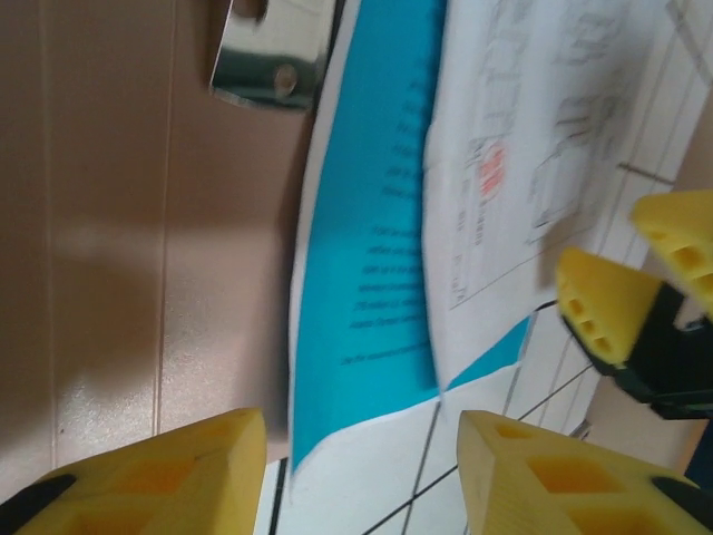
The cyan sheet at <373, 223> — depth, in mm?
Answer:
Around 139 millimeters.
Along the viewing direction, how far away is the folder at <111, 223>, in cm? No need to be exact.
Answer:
Around 9 centimeters.
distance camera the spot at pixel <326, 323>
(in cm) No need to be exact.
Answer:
Around 14 centimeters.
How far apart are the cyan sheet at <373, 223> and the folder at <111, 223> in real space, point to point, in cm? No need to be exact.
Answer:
Around 8 centimeters.
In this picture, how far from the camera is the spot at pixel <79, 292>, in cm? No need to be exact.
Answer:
Around 9 centimeters.
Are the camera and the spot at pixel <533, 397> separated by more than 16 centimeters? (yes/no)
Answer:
Yes.
